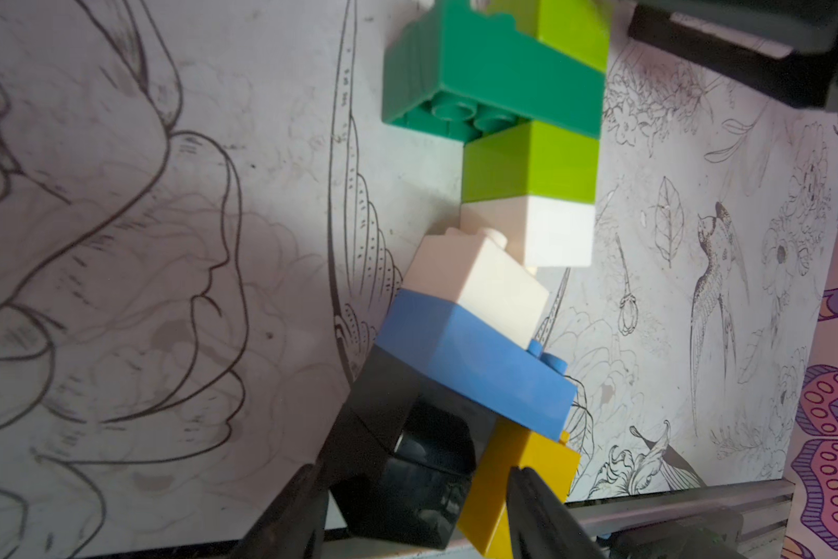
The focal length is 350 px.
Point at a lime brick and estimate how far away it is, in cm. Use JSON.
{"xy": [535, 159], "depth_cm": 10.1}
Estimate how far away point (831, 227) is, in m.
0.397
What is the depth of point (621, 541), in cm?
20.8
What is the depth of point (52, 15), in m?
0.070
